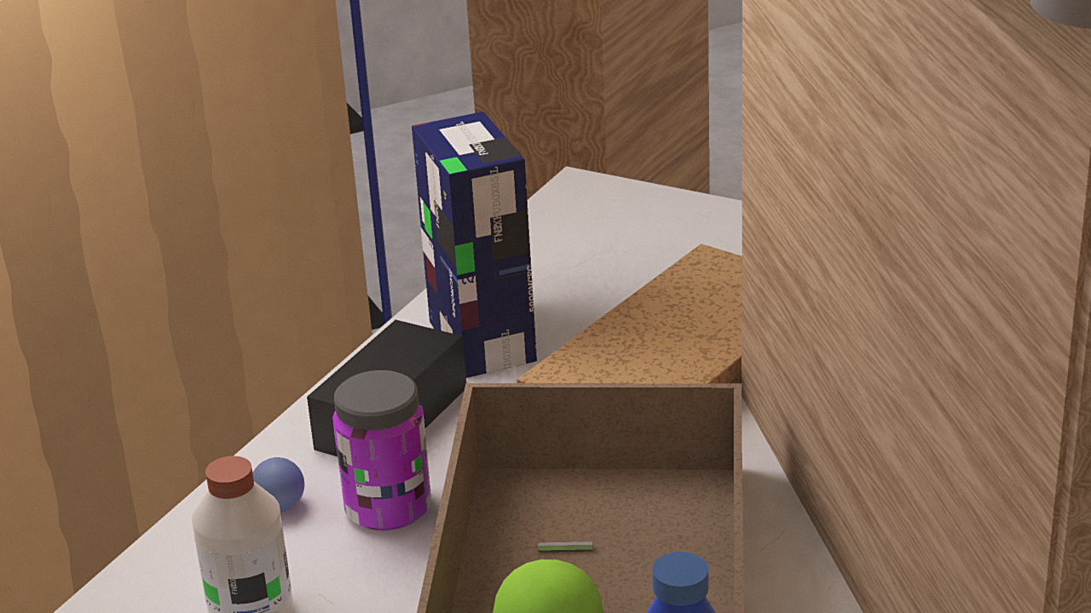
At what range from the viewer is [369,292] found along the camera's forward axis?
10.440 feet

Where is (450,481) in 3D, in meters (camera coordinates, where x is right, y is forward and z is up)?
(-0.064, 1.311, -0.118)

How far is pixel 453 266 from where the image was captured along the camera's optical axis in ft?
5.00

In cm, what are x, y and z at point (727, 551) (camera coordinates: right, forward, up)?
(12.6, 134.7, -17.0)

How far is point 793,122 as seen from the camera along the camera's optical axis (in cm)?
128.1

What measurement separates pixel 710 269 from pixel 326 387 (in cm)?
35.9

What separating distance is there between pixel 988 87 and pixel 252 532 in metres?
0.57

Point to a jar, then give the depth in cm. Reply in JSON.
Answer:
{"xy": [381, 449], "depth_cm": 135.1}

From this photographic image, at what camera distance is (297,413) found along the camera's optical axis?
153.2 centimetres

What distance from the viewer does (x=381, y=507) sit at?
4.512 ft

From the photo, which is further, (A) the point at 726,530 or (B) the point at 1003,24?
(A) the point at 726,530

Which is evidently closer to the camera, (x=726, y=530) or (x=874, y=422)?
(x=874, y=422)

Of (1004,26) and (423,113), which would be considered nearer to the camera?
(1004,26)

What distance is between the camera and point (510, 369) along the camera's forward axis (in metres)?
1.57

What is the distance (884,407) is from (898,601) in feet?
0.41

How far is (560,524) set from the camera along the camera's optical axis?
1384mm

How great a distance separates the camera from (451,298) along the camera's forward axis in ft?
5.09

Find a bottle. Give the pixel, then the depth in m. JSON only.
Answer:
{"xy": [240, 543], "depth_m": 1.258}

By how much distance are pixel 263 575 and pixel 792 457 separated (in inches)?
15.38
